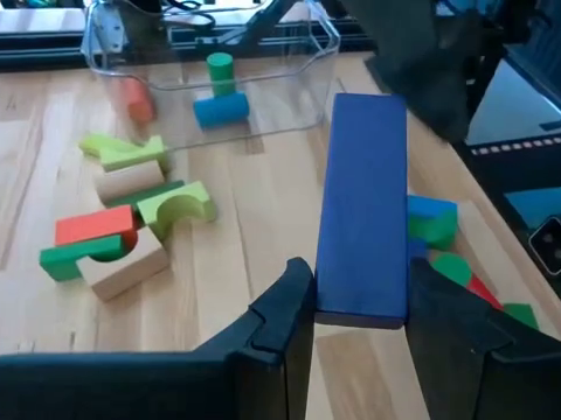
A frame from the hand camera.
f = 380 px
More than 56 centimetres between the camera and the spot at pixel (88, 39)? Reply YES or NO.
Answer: NO
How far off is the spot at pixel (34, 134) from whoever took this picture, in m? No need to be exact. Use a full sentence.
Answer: The spot at pixel (34, 134) lies at roughly 0.46 metres from the camera.
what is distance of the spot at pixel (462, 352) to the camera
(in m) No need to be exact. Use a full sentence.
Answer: The estimated depth of the spot at pixel (462, 352) from the camera is 0.06 metres.
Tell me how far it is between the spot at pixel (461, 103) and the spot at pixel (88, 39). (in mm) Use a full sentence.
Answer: Measured in 3D, the distance from the spot at pixel (461, 103) to the spot at pixel (88, 39) is 373 millimetres.
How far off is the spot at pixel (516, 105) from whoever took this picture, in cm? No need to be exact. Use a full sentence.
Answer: The spot at pixel (516, 105) has a depth from the camera of 192 centimetres.
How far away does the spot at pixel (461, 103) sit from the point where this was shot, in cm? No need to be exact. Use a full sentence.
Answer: Relative to the camera, the spot at pixel (461, 103) sits at a depth of 16 centimetres.
